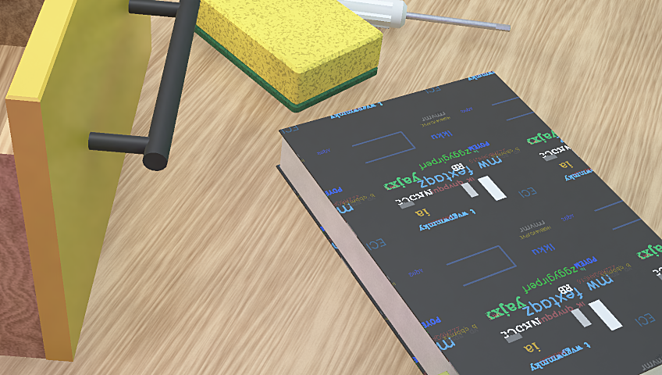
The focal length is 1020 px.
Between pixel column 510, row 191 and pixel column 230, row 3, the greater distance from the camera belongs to pixel column 230, row 3.
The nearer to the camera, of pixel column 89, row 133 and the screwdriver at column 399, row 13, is pixel column 89, row 133.
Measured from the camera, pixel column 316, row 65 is 23.8 in away.
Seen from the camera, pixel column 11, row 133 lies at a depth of 14.3 in.
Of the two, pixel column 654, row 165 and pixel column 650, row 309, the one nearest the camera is pixel column 650, row 309.
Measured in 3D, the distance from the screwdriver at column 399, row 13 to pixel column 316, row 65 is 4.1 in.
